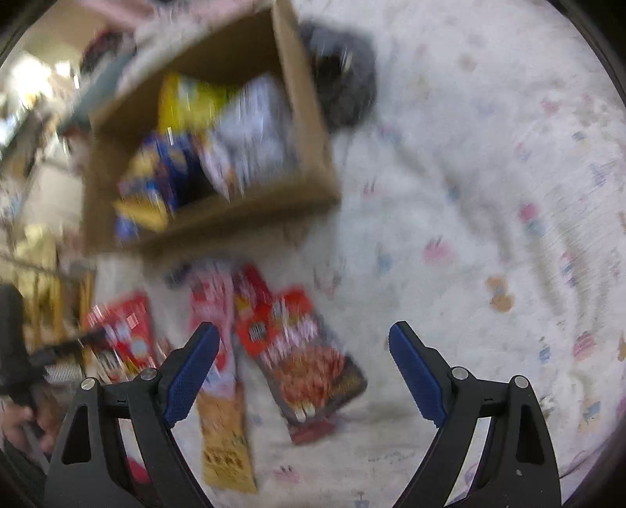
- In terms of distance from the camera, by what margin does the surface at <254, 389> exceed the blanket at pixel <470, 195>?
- around 2.8 cm
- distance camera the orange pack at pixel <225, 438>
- around 15.8 cm
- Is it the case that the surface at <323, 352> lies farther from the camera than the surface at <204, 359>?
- yes
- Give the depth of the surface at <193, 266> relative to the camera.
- around 22.6 cm
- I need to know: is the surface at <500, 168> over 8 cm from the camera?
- yes
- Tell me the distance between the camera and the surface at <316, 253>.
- around 18.2 cm
